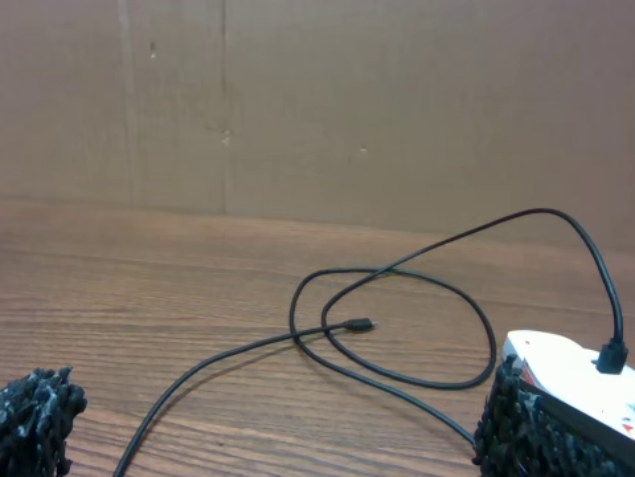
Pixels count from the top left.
Query: am i left of the black plug at (615, 351)
True or false?
Result: True.
Query: Estimate how far from the lens the black plug at (615, 351) is. Reply in plain English.
Result: It's roughly 27.3 centimeters from the lens.
